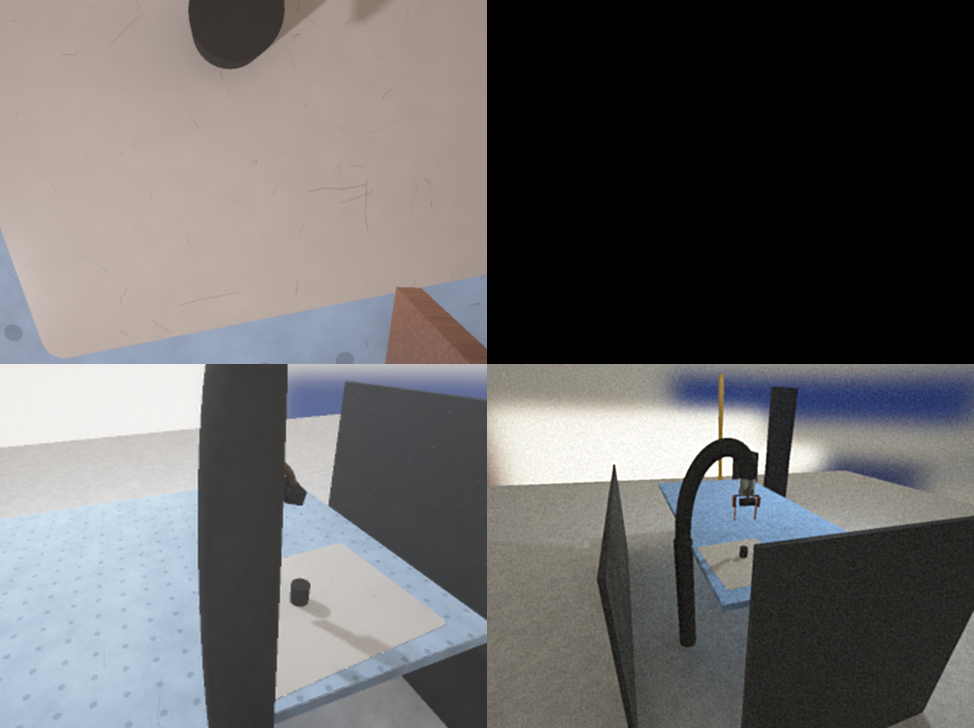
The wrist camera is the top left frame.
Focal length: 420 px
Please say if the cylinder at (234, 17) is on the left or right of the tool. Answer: right
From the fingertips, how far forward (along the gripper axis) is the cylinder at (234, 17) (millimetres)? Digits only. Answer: 95
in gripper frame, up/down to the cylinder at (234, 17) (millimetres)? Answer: 78 up
